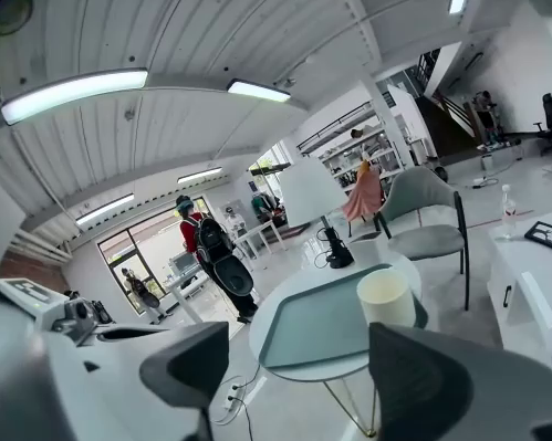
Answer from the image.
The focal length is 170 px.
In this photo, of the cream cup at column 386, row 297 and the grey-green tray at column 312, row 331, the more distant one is the grey-green tray.
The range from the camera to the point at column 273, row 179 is 5.25 meters.
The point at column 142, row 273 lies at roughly 3.81 meters from the camera.
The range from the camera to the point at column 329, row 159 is 3.53 meters.
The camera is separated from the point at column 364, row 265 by 0.43 meters.
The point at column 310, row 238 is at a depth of 3.58 meters.
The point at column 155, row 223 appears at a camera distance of 4.35 meters.
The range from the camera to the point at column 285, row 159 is 5.14 meters.
